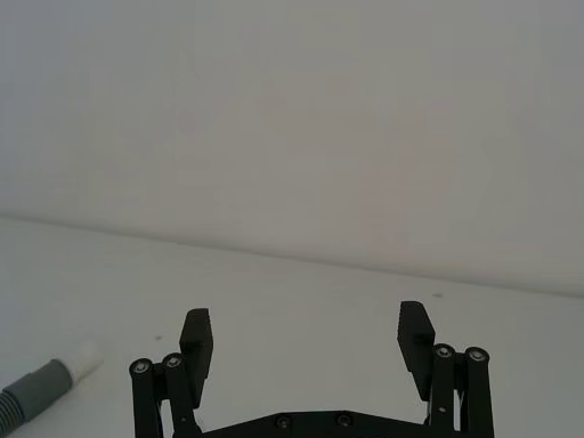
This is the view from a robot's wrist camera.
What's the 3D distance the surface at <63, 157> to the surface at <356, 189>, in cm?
36.6 centimetres
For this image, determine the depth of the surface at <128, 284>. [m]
0.460 metres
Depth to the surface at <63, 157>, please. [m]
0.558 metres
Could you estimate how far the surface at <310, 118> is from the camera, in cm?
47.1 centimetres
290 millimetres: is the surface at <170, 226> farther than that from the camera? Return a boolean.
true
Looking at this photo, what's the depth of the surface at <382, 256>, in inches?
21.3 inches
